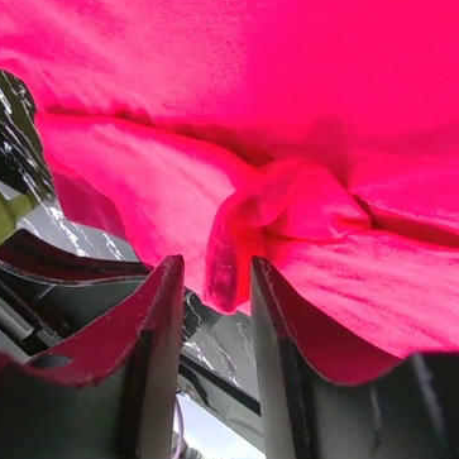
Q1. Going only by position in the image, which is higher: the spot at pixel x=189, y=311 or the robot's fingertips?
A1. The robot's fingertips

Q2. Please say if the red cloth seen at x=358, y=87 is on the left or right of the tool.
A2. Right

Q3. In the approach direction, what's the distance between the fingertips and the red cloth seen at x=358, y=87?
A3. 2.8cm

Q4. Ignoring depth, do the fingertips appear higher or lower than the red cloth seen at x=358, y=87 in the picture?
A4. Lower

